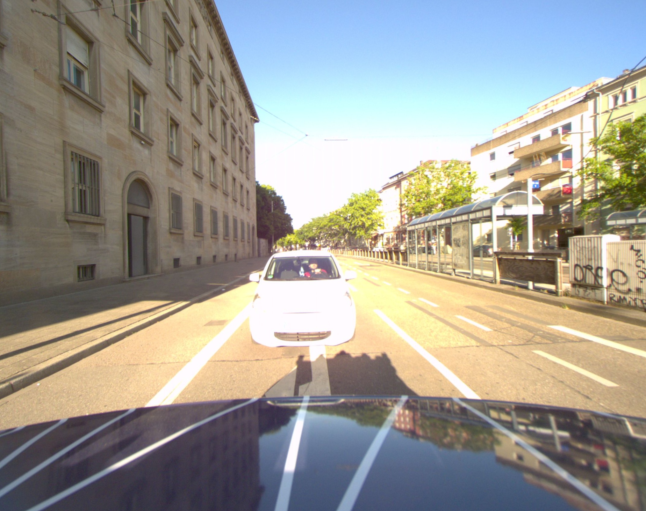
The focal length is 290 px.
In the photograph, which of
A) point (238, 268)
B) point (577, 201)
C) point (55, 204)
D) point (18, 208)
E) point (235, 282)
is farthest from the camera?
point (577, 201)

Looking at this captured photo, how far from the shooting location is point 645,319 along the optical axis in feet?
18.7

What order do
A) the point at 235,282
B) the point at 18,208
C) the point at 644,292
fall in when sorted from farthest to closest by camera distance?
the point at 235,282 > the point at 18,208 > the point at 644,292

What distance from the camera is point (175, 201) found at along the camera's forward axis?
51.6ft

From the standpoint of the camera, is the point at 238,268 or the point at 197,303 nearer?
the point at 197,303

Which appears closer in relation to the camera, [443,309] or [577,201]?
[443,309]

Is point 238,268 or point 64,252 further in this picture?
point 238,268

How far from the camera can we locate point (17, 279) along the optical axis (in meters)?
6.94

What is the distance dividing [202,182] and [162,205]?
6174 mm

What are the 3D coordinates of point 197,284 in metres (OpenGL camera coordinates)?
(-5.62, -1.27, -12.45)

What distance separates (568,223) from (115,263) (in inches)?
1553

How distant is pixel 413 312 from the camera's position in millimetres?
7212

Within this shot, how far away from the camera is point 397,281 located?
1293 cm

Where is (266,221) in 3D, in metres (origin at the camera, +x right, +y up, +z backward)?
(-10.31, 6.06, -50.49)

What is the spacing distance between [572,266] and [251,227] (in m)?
33.9

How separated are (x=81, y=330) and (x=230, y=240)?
22.1 metres

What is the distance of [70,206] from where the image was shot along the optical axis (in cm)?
873

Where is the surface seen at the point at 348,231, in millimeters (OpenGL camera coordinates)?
(6408, 6583, -79523)

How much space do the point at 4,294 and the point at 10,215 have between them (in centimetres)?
196

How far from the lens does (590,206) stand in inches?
987

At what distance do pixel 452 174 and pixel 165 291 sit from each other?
137 ft

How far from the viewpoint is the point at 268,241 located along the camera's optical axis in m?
53.3

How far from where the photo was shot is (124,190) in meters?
11.2
